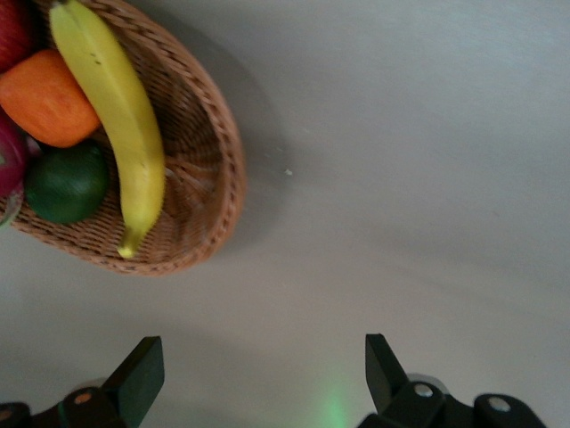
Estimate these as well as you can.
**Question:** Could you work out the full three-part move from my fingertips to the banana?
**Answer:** Left: 12.2 cm, up: 15.9 cm, forward: 9.4 cm.

